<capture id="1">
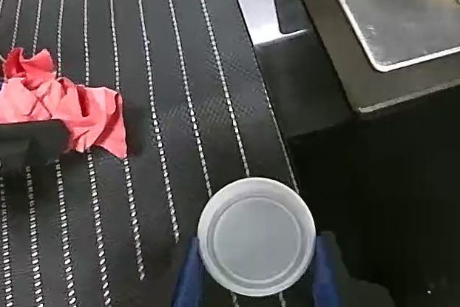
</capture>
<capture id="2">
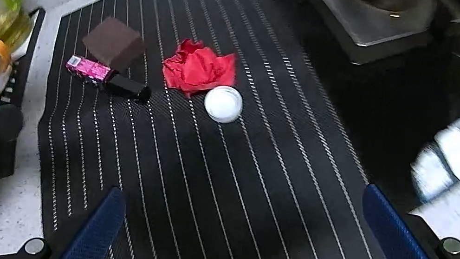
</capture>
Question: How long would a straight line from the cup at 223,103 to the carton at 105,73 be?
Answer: ~13 cm

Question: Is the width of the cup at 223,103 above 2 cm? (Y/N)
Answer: Y

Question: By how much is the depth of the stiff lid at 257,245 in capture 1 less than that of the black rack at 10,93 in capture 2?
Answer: 19 cm

